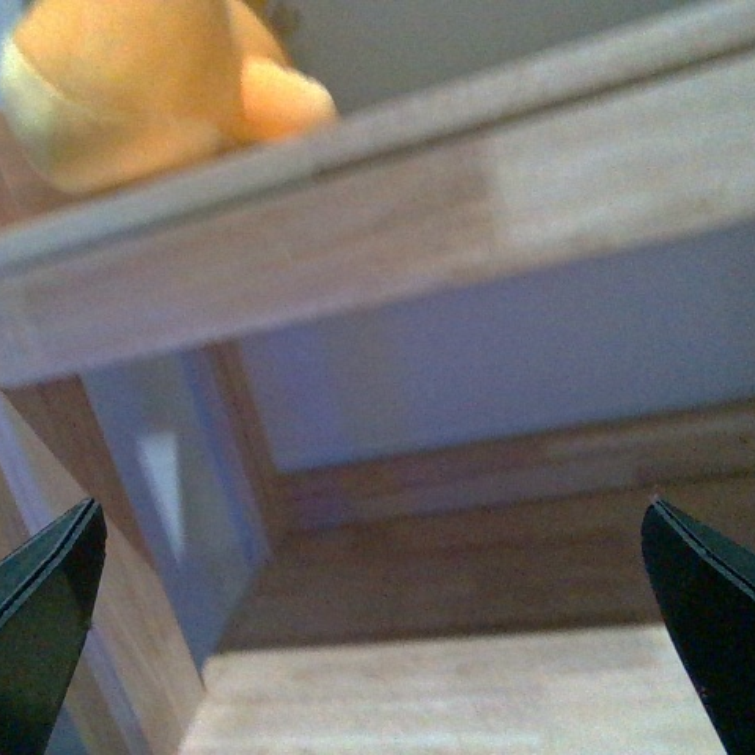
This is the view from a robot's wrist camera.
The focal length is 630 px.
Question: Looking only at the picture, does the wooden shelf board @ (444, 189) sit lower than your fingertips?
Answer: No.

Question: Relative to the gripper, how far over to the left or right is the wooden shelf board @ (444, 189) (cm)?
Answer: Right: 3.8 centimetres.

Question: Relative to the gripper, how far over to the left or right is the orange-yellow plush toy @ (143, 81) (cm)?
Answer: Left: 8.1 centimetres.

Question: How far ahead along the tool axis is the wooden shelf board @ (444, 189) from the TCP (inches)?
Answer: 6.4 inches.

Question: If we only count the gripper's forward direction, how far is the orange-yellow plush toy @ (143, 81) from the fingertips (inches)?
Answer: 8.3 inches.

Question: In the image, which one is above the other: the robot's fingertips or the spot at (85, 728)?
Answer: The robot's fingertips.

